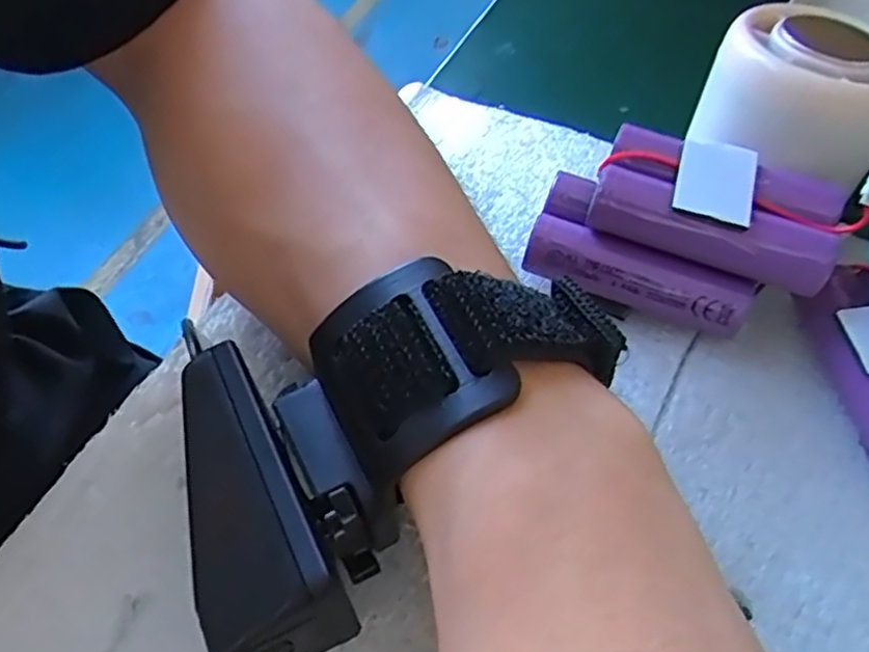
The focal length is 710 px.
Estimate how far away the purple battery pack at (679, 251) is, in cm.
20.8
